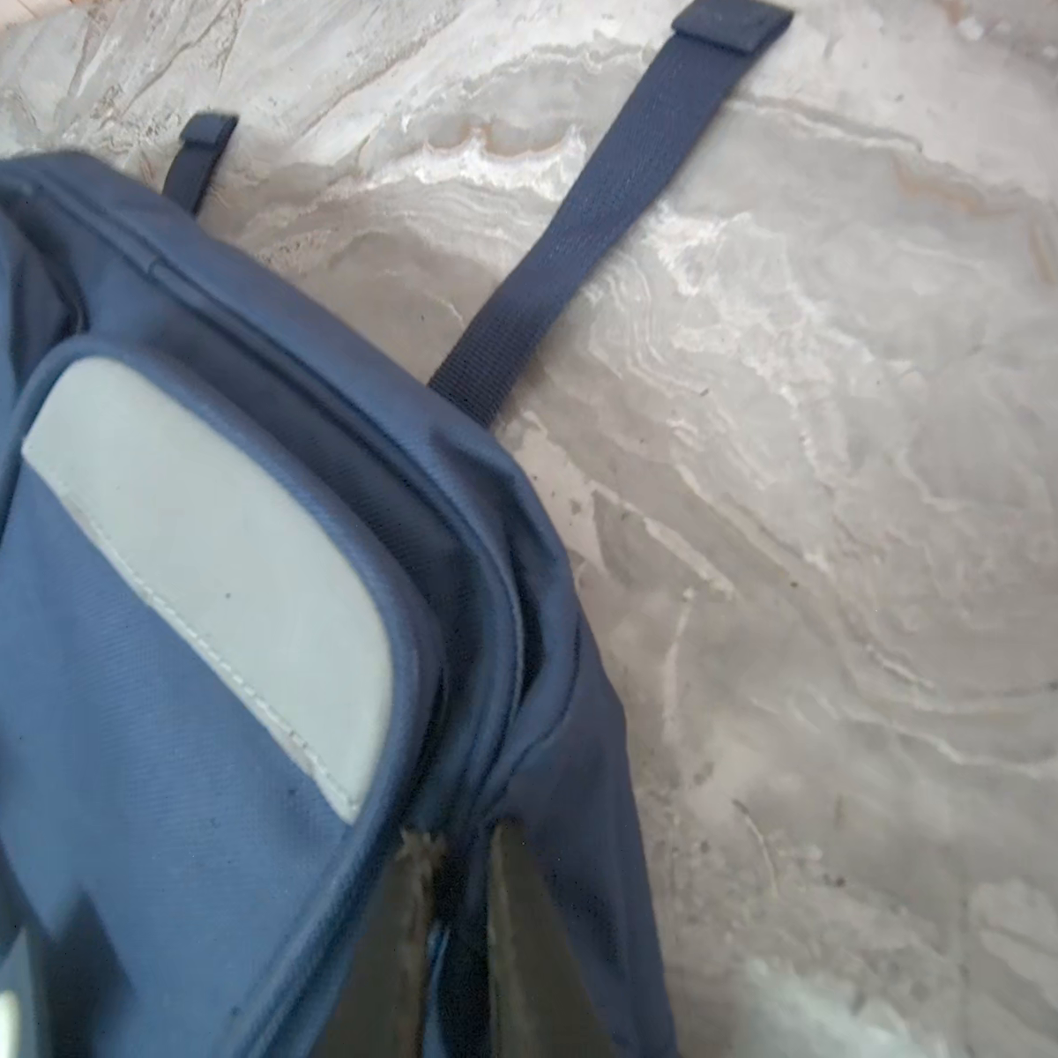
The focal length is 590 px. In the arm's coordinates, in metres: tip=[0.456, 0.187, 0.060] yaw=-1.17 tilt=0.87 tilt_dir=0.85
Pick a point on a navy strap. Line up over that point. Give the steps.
Navy strap: pixel (628, 170)
Where the gripper would land: (449, 855)
Gap right in the image: about 0.034 m
Gap up in the image: about 0.151 m
Image right, in the arm's axes = (cos(yaw), sin(yaw)) = (cos(-1.17), sin(-1.17)) = (0.390, -0.921)
Image up, in the arm's axes = (-sin(yaw), cos(yaw)) = (0.921, 0.390)
Move = gap right * image right + gap up * image up = 0.034 * (0.390, -0.921) + 0.151 * (0.921, 0.390) = (0.152, 0.028) m
Target = tip + move = (0.456, 0.187) + (0.152, 0.028) = (0.608, 0.215) m
Length of the move = sqrt(0.152^2 + 0.028^2) = 0.155 m
Lined up to begin with (within 0.02 m)? 0.155 >= 0.02, so no
